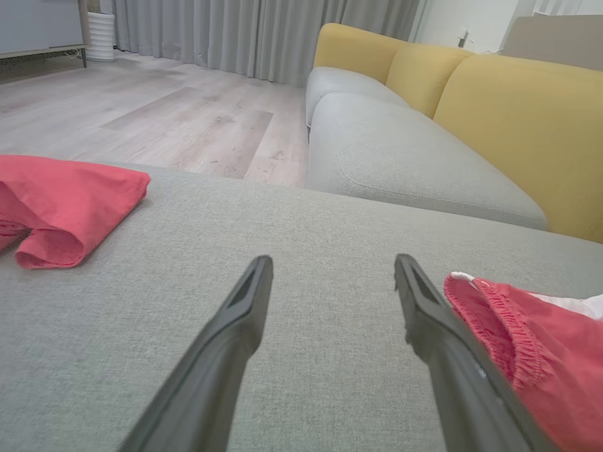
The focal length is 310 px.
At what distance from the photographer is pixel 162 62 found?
3324mm

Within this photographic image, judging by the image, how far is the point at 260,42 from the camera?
11.178 ft

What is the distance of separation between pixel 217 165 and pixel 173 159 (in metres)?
0.182

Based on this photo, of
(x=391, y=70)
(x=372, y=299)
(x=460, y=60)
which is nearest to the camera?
(x=372, y=299)

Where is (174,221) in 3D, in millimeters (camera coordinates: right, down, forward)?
(-135, -5, 343)

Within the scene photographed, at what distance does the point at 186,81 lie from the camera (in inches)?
108.41

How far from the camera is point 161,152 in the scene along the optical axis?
1424 mm

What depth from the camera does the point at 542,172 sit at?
2.552 feet

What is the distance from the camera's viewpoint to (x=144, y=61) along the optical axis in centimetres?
317.1

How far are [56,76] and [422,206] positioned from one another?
2624 millimetres

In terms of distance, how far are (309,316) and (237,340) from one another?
187mm

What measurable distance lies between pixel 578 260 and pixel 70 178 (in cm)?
65.9

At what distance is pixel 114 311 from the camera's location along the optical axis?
0.781 ft

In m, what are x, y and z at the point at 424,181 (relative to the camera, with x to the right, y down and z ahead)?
(0.280, -0.101, 0.673)

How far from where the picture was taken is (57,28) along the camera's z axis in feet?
7.080

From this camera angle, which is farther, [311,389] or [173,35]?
[173,35]

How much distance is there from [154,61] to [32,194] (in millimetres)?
3583

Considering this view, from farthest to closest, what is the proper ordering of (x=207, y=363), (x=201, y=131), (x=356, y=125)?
(x=201, y=131)
(x=356, y=125)
(x=207, y=363)

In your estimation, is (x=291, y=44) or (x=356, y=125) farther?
(x=291, y=44)

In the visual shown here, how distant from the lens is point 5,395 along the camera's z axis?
0.183m

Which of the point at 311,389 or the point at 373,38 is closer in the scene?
the point at 311,389

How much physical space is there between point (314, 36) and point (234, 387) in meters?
3.882

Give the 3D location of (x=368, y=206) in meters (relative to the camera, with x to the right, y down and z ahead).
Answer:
(0.102, -0.029, 0.459)
